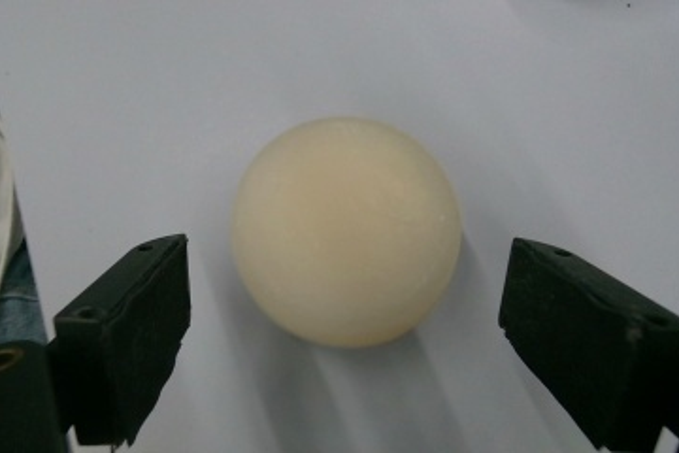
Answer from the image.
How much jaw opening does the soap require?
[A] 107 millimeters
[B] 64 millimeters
[B]
